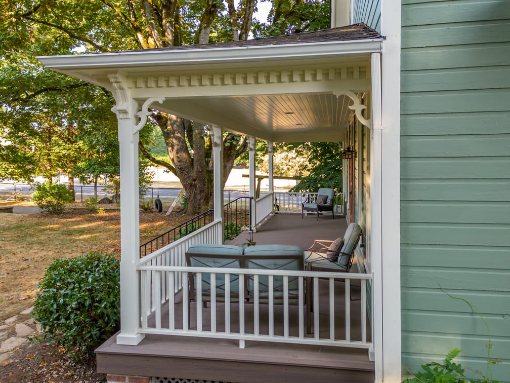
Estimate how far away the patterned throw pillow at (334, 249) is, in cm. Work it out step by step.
Opposite edges: (340, 237), (329, 261)
Physical span ~ 32.5 cm
Span in the image = sqrt((340 - 329)**2 + (261 - 237)**2) = 26 px
Focal length ~ 410 px
Distance from the camera = focal length * physical span / span in the image = 410 * 32.5 / 26 = 512.5 cm
